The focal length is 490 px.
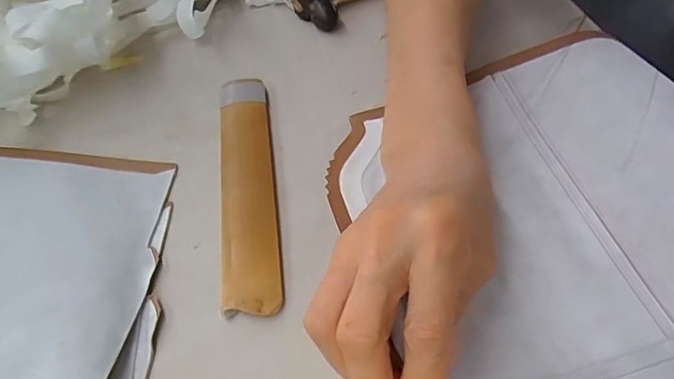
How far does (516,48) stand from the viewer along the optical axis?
383mm

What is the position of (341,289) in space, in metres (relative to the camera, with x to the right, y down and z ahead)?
(0.002, 0.041, 0.198)

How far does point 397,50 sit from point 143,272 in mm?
188

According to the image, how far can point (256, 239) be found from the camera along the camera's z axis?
0.26 metres

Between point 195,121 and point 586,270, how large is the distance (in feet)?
0.84

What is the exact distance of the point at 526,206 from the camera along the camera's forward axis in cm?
27.3

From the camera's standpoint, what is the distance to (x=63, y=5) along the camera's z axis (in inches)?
12.34

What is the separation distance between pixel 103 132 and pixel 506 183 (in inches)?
10.23

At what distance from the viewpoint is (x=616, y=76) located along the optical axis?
31.4 centimetres

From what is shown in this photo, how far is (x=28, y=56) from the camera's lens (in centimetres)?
29.9

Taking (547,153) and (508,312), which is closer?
(508,312)

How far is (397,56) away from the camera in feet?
0.94

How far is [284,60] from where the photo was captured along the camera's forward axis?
0.37 m

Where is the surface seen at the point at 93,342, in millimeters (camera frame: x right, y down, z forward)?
(-111, 70, 223)

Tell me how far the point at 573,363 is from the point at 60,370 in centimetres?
22.7

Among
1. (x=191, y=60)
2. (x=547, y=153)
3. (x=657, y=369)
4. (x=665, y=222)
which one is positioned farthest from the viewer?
(x=191, y=60)

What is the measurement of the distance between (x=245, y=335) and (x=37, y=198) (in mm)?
151

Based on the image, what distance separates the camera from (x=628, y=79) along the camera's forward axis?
0.31m

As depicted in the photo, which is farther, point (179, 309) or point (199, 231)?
point (199, 231)

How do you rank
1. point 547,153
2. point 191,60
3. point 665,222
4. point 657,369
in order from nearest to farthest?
1. point 657,369
2. point 665,222
3. point 547,153
4. point 191,60

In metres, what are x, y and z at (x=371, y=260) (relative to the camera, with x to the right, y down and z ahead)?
(0.014, 0.028, 0.195)

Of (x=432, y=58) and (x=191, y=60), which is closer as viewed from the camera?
(x=432, y=58)

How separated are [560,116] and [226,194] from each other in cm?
21.0
